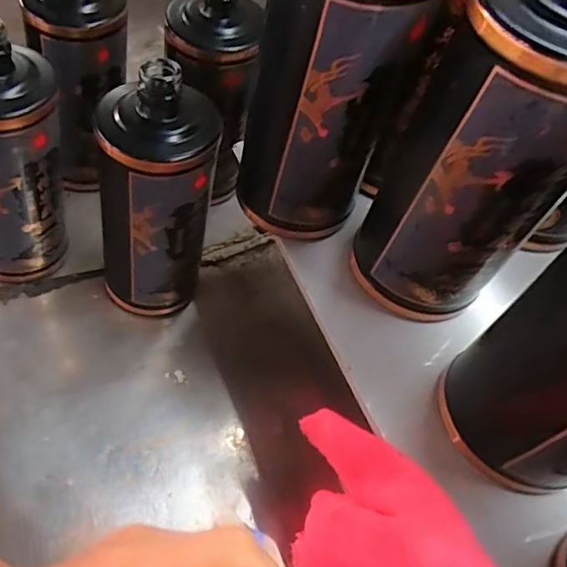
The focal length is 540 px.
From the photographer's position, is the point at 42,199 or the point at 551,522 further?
the point at 42,199

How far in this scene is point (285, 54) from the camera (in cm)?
27.9

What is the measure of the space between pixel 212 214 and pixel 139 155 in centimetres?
21.7

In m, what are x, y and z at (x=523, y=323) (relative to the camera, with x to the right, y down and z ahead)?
(0.104, 0.018, 0.261)

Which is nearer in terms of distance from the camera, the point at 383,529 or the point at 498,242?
the point at 383,529

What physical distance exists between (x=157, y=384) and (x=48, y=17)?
11.14 inches

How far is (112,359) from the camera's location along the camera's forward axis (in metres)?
0.40

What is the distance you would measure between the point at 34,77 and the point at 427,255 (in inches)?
10.55

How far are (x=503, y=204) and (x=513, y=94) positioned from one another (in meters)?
0.05

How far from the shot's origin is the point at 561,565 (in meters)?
0.26

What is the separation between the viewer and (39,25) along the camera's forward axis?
37.0 cm

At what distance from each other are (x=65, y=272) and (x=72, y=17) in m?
0.20

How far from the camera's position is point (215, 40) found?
39.6cm

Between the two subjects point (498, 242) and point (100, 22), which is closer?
point (498, 242)

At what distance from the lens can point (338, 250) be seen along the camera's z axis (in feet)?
1.20

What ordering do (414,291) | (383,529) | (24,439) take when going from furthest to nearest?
(24,439), (414,291), (383,529)

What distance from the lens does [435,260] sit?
0.974 feet

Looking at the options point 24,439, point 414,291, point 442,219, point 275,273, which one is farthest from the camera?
point 275,273

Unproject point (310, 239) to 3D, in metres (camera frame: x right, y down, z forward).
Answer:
(0.016, -0.029, 0.361)

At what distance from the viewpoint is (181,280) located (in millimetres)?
414

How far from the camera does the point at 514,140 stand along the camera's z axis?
0.24 metres

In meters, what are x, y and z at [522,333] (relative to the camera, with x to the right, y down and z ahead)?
(0.104, 0.023, 0.262)

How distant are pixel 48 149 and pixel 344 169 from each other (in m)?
0.19
